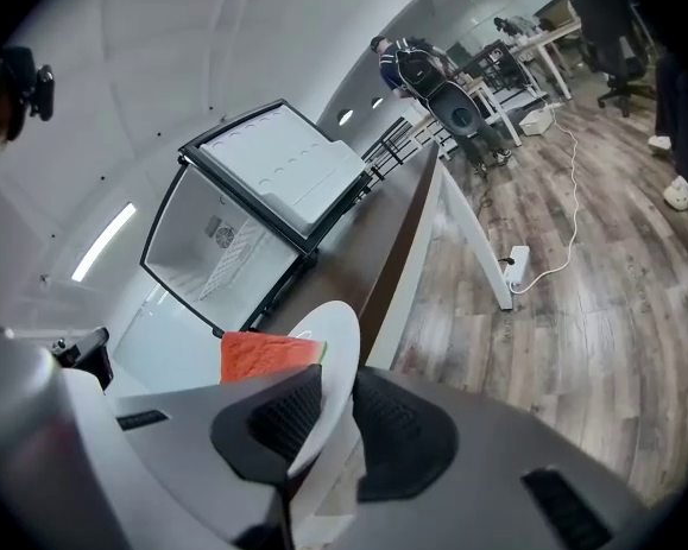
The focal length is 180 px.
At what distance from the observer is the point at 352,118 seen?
3502 mm

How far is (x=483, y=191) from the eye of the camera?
1324 millimetres

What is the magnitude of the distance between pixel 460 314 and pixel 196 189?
4.315 feet

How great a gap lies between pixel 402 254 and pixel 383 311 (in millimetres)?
68

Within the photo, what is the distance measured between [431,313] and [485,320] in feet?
1.086

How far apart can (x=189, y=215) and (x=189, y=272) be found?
0.725 feet

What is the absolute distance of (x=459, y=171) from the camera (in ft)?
6.115

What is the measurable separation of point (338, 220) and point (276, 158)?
0.251 metres

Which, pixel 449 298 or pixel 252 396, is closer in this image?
pixel 252 396

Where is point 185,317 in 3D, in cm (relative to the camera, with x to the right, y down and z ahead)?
(-269.7, 71.5, 241.2)

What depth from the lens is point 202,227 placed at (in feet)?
1.980

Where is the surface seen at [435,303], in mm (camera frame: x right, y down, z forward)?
(586, 180, 1071)

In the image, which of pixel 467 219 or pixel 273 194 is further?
pixel 467 219

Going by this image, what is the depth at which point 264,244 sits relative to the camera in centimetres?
66.4

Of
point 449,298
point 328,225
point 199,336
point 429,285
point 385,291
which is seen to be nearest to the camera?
point 385,291

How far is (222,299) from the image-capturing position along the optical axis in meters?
0.621

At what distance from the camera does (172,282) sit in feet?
1.570

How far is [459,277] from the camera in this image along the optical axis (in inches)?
41.45

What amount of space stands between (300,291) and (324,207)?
23.2 centimetres

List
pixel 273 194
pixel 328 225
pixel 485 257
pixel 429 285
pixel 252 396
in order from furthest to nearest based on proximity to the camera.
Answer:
1. pixel 429 285
2. pixel 485 257
3. pixel 328 225
4. pixel 273 194
5. pixel 252 396

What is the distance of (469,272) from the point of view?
1010mm

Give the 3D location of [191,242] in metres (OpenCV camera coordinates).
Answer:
(-0.637, -0.140, 0.613)
